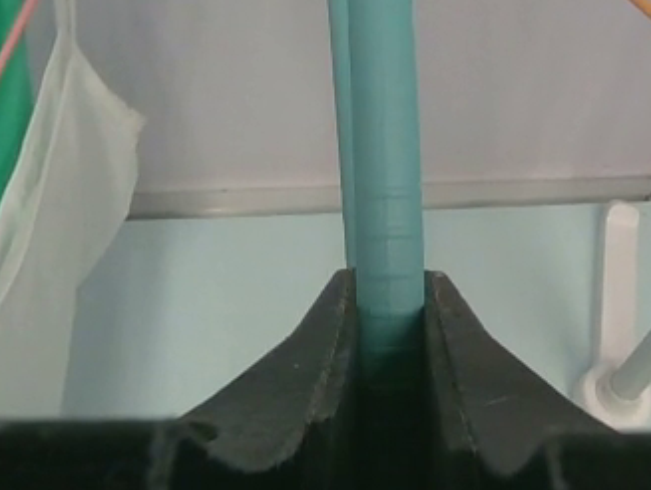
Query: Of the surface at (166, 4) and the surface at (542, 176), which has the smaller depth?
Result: The surface at (166, 4).
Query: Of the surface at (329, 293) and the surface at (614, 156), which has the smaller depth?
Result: The surface at (329, 293).
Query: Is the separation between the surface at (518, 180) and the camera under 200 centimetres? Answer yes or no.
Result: Yes.
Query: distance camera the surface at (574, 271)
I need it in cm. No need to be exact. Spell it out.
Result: Sixty-eight centimetres.
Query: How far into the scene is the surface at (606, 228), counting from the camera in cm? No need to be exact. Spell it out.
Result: Sixty-eight centimetres.
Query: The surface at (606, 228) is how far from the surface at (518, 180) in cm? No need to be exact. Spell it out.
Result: Ten centimetres.
